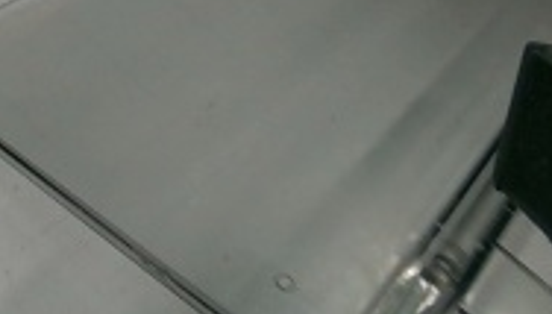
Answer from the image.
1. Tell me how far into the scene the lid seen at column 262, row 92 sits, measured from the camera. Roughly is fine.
18 centimeters.
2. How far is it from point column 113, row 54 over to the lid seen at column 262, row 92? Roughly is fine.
4 centimeters.
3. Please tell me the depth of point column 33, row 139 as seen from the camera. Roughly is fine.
15 centimeters.
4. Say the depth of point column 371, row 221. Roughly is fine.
17 centimeters.
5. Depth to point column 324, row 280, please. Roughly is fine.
16 centimeters.
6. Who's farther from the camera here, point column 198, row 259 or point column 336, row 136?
Point column 336, row 136.
